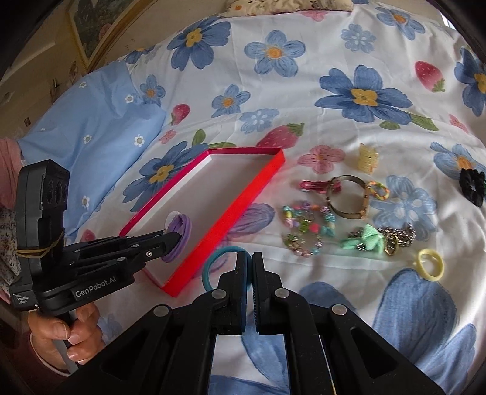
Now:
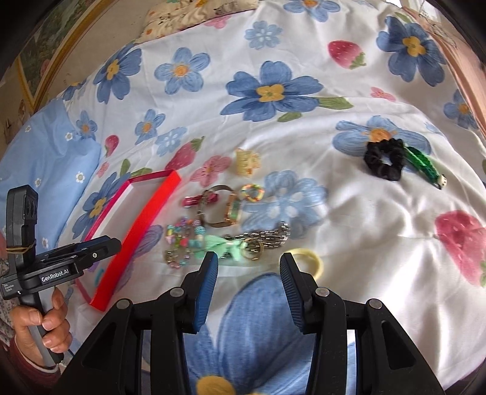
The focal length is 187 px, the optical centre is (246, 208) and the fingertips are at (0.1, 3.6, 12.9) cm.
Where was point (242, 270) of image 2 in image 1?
[384, 264]
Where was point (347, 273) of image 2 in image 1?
[457, 275]
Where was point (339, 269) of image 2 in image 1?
[451, 271]
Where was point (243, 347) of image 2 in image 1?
[391, 339]
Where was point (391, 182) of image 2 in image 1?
[476, 207]
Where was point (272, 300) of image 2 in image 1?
[411, 294]
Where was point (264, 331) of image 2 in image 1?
[407, 323]
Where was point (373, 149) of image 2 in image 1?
[467, 176]
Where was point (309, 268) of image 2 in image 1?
[434, 268]
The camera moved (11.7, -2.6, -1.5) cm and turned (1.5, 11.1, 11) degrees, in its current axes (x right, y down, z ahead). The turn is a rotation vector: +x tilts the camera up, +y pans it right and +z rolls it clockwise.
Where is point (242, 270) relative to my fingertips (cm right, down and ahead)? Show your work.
Match in image 1: (384, 264)
Lens distortion: too large to triangulate
Depth by eye ~ 17.9 cm
Right of the camera ~ -0.4 cm
Down from the camera ~ 6.2 cm
From the fingertips = (right, down, depth) - fingertips = (-0.4, 6.2, 17.9) - (0.1, 3.6, 12.9) = (-0.5, 2.6, 5.0) cm
Would the fingertips close on that exact spot? no
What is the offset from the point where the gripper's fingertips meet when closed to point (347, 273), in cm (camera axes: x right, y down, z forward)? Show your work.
Match in image 1: (457, 275)
Lens distortion: too large to triangulate
Depth by eye ~ 13.7 cm
Right of the camera ~ 8.6 cm
Down from the camera ~ 5.6 cm
From the fingertips = (right, down, depth) - fingertips = (8.6, 5.6, 13.7) - (0.1, 3.6, 12.9) = (8.5, 2.0, 0.8) cm
Would the fingertips close on that exact spot? no
